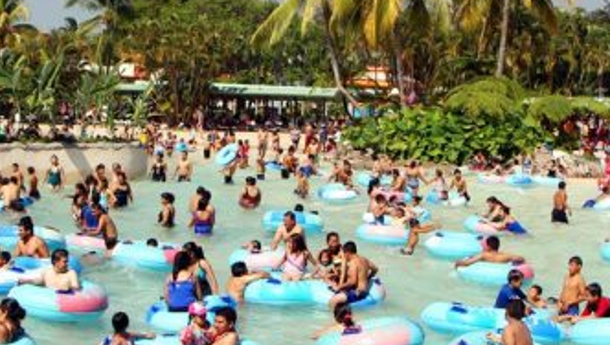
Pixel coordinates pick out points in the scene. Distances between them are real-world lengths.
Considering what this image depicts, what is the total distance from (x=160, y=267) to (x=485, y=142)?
703 inches

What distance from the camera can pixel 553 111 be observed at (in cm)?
3166

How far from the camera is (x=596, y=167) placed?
31513mm

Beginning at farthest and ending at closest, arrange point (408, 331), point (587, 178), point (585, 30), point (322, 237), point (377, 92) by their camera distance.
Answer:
point (585, 30) > point (377, 92) > point (587, 178) > point (322, 237) > point (408, 331)

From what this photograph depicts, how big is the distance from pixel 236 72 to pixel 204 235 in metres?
34.6

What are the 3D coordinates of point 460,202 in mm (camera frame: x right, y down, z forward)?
(3556, 695, 24510)

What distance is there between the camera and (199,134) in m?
40.2

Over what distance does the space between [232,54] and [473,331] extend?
36.6 m

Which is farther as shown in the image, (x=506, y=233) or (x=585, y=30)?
(x=585, y=30)

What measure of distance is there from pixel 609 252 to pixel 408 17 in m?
17.6

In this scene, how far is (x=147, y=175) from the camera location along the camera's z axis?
29239 millimetres

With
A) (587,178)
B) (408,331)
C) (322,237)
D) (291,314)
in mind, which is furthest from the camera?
(587,178)

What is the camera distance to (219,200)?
24405mm

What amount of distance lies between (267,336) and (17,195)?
9.70 metres

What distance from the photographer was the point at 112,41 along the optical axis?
4886 centimetres

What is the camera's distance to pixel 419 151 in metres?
31.9

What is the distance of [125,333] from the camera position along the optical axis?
1033 cm

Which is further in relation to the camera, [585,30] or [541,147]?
[585,30]

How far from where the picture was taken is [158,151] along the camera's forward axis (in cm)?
2863

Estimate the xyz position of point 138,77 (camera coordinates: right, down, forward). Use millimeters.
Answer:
(-7569, -4303, 48885)

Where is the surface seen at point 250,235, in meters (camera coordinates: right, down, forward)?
(-0.98, 1.15, 19.37)

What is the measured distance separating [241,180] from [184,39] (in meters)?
16.8

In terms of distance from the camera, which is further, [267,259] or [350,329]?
[267,259]
